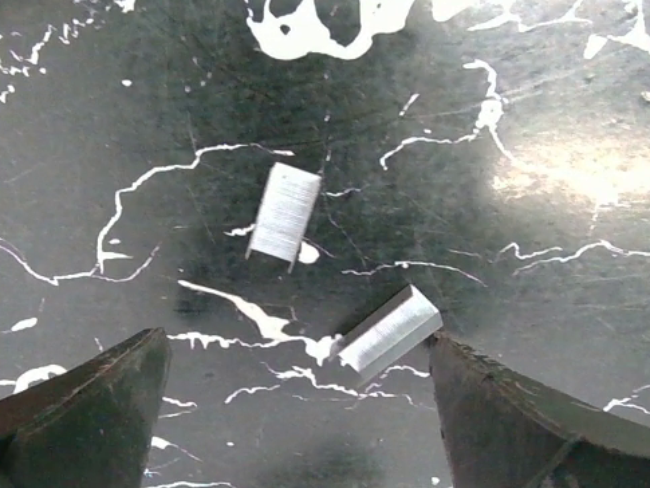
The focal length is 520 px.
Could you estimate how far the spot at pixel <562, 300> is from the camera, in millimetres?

~145 mm.

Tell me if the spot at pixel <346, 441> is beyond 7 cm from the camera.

Yes.

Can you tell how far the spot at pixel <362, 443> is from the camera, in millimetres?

~169 mm.

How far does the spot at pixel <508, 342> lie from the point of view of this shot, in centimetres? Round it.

~15 cm.

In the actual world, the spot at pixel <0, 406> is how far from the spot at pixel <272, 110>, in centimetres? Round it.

~9 cm.

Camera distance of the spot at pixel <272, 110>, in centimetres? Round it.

~13 cm.

